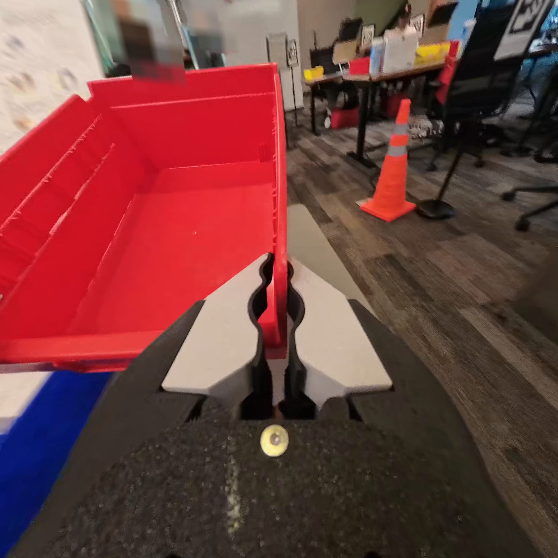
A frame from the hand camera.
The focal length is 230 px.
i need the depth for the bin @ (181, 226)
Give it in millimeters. 267
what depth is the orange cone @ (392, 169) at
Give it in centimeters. 158.8
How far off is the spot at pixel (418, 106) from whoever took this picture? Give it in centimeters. 417.5
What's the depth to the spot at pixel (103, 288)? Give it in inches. 8.9
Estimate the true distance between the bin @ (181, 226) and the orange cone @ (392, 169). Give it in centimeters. 173.0
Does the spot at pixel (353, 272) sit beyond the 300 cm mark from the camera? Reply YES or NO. NO
